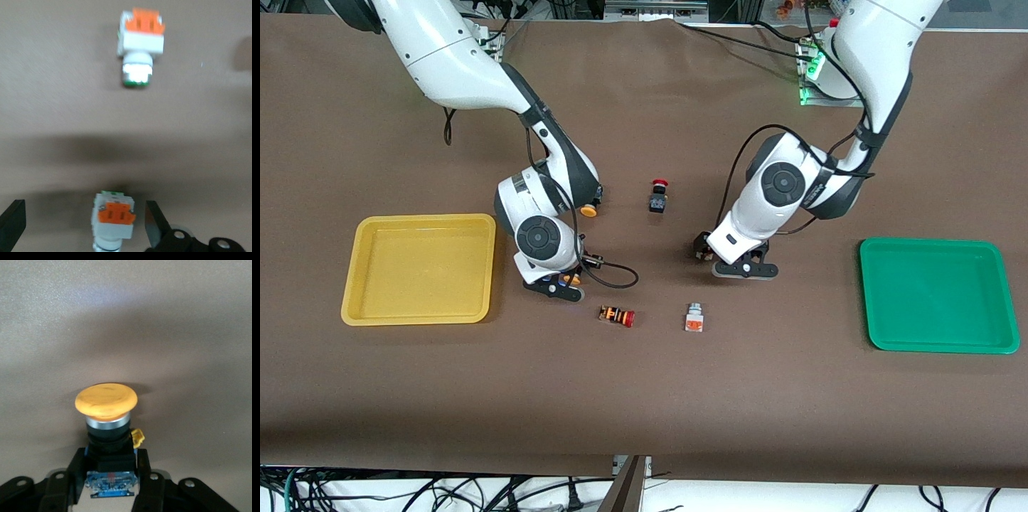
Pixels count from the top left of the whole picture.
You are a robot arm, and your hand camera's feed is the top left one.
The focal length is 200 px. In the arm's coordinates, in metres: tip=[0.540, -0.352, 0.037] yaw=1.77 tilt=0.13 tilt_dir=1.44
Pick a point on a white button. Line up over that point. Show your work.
White button: at (112, 221)
Where the gripper would land: (83, 182)
Offset right in the image ≈ 0.026 m
Offset up in the image ≈ -0.029 m
Image right, in the arm's axes = (cos(yaw), sin(yaw)) = (cos(1.77), sin(1.77)) = (-0.198, 0.980)
Image up, in the arm's axes = (-sin(yaw), cos(yaw)) = (-0.980, -0.198)
Move = offset right × image right + offset up × image up = 0.026 × (-0.198, 0.980) + (-0.029) × (-0.980, -0.198) = (0.023, 0.031) m
New position = tip + move = (0.540, -0.352) + (0.023, 0.031) = (0.563, -0.321) m
Length of the move = √(0.023² + 0.031²) = 0.039 m
Lined up before moving (within 0.02 m)? 0.039 ≥ 0.02, so no
